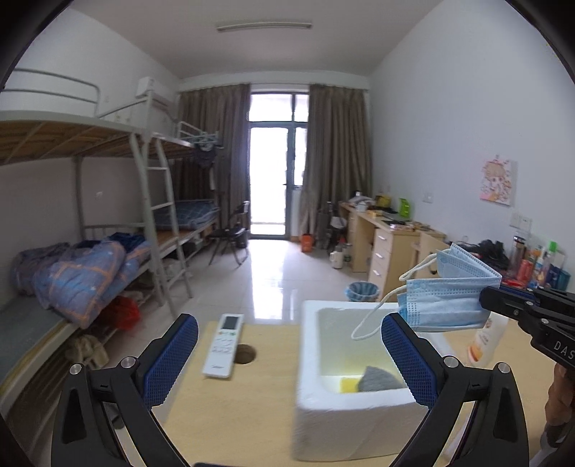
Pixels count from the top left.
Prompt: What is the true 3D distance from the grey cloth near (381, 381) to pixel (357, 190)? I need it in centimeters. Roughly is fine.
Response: 345 cm

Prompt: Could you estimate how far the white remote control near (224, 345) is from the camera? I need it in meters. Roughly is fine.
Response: 0.39 m

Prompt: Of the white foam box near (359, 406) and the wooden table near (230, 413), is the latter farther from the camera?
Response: Yes

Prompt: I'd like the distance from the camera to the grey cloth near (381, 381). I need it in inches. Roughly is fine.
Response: 10 in

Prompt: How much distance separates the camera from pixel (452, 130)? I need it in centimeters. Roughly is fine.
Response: 129 cm

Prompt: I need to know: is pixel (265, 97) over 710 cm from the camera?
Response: No

